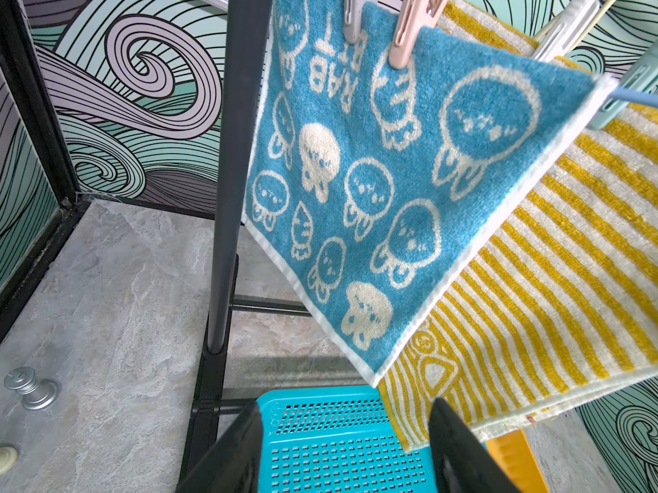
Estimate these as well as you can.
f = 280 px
Comparing how far the point at 130,307 and the point at 432,288 are from the camera, the nearer is the point at 432,288.
Comparing how far the point at 245,175 and the point at 89,278 are from the camera, the nearer is the point at 245,175.
Comparing how far the point at 628,396 and the point at 181,287 are from the camera, the nearer is the point at 181,287.
